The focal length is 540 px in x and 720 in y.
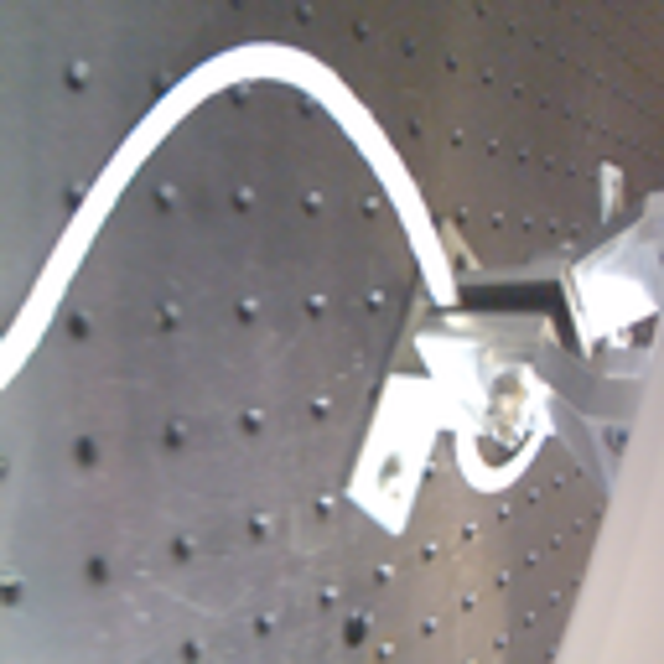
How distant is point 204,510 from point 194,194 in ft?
0.220

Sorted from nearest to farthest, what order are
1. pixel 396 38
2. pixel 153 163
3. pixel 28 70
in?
pixel 28 70
pixel 153 163
pixel 396 38

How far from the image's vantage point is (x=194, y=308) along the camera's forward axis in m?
0.147

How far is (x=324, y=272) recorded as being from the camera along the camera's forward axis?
0.174 metres

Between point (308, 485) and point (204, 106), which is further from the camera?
point (308, 485)

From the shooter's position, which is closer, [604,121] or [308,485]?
[308,485]

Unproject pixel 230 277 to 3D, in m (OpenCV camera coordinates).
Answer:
(-0.028, -0.011, 0.154)

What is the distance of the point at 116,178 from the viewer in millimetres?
124

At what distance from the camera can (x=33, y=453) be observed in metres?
0.121

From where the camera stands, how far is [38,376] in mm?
122

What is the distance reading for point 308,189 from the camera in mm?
170

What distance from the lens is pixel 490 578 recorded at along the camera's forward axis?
0.227 m

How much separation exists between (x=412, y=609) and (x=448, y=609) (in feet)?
0.073

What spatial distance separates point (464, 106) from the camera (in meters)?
0.217

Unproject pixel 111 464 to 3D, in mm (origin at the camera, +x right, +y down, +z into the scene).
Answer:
(-56, 26, 133)

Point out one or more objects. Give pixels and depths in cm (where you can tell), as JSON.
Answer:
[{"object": "white cable", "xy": [204, 80]}, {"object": "perforated board", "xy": [184, 391], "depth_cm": 14.5}, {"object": "metal fixture", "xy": [417, 417], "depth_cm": 19.4}]

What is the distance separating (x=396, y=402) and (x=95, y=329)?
0.103 meters

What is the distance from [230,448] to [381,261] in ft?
0.238
